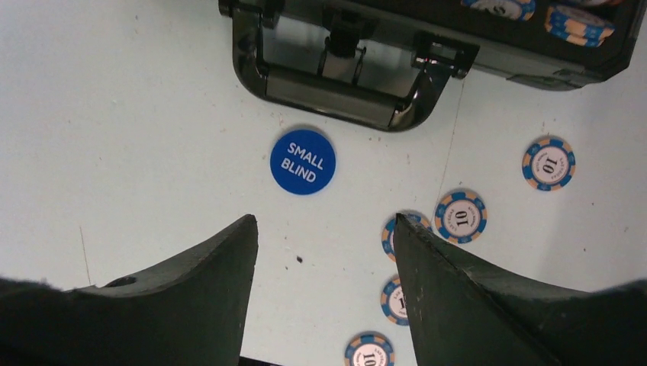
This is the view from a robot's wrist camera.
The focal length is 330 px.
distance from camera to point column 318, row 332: 25.9 centimetres
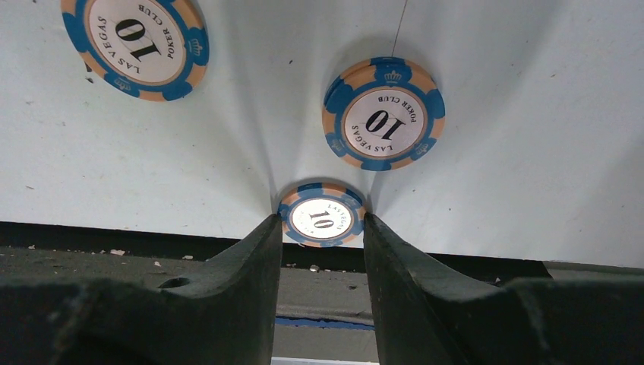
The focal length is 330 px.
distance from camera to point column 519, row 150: 12.2 centimetres
